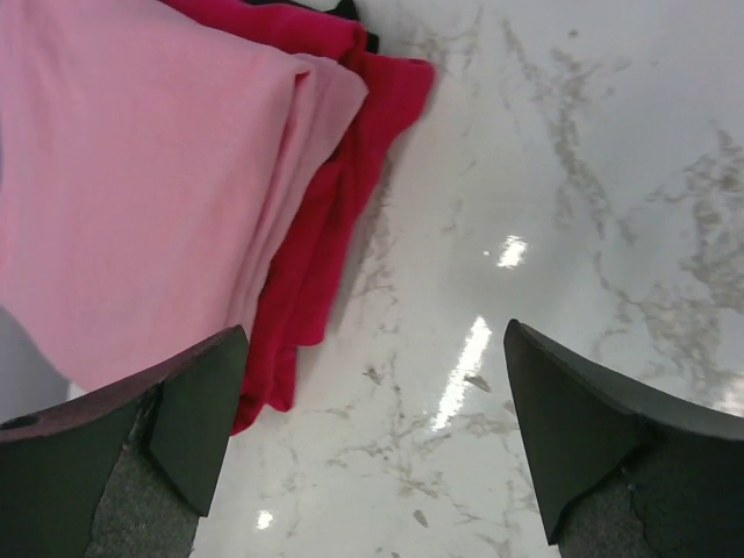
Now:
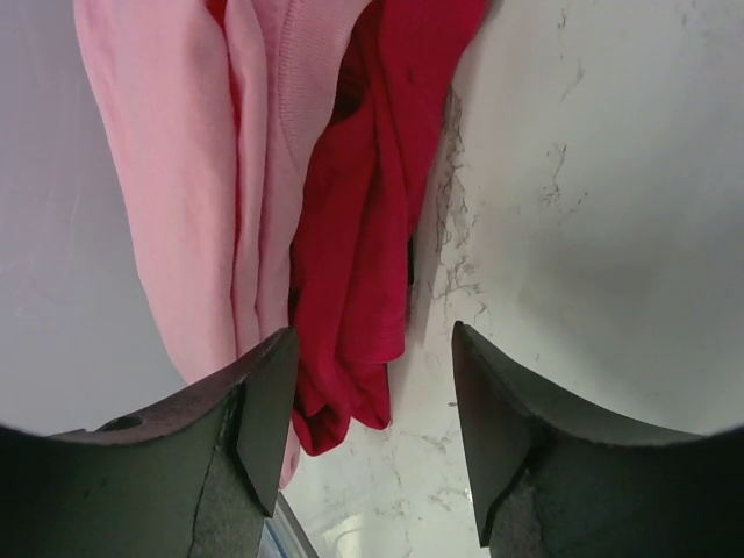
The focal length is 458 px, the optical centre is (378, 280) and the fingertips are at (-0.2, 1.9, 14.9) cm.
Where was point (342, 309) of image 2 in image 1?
[292, 299]
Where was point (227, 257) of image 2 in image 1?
[241, 245]
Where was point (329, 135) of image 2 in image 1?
[318, 171]
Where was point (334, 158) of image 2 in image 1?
[317, 187]
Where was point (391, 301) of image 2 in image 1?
[327, 296]
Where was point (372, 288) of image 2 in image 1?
[316, 285]
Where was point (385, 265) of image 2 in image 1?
[329, 268]
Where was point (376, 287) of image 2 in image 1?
[318, 287]
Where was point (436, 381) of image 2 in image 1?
[346, 361]
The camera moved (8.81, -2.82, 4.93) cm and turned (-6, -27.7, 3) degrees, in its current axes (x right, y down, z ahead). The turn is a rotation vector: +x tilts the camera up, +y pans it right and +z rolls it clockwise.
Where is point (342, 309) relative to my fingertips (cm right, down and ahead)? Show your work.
Match in image 1: (292, 299)
Lens distortion: small
Corrected for the turn = (292, 299) rotated by (6, 27.7, -3) degrees = (519, 248)
Disparity in x = 519 - 342 = 177 px
Pixels from centre = 519 - 378 = 141 px
Depth = (focal length * move right - pixels from centre * move ahead) / disparity = (458 * 8.81 - 141 * 4.93) / 177 = (4034.98 - 695.13) / 177 = 3339.85 / 177 = 18.9 cm
Right of the camera = (x - centre x) * depth / focal length = (342 - 378) * 18.9 / 458 = -1.5 cm
Down from the camera = (y - centre y) * depth / focal length = (309 - 280) * 18.9 / 458 = 1.2 cm
Offset = (right, down, depth) - fingertips = (-1.5, 1.2, 18.9) - (-0.2, 1.9, 14.9) = (-1.3, -0.7, 4.0) cm
Would the fingertips close on that exact spot? no
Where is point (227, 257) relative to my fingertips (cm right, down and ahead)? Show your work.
Match in image 1: (241, 245)
Lens distortion: small
Corrected for the turn = (241, 245) rotated by (6, 27.7, -3) degrees = (464, 198)
Disparity in x = 464 - 227 = 237 px
Pixels from centre = 464 - 378 = 86 px
Depth = (focal length * move right - pixels from centre * move ahead) / disparity = (458 * 8.81 - 86 * 4.93) / 237 = (4034.98 - 423.98) / 237 = 3611 / 237 = 15.2 cm
Right of the camera = (x - centre x) * depth / focal length = (227 - 378) * 15.2 / 458 = -5.0 cm
Down from the camera = (y - centre y) * depth / focal length = (257 - 280) * 15.2 / 458 = -0.8 cm
Offset = (right, down, depth) - fingertips = (-5.0, -0.8, 15.2) - (-0.2, 1.9, 14.9) = (-4.8, -2.7, 0.3) cm
Would the fingertips close on that exact spot? no
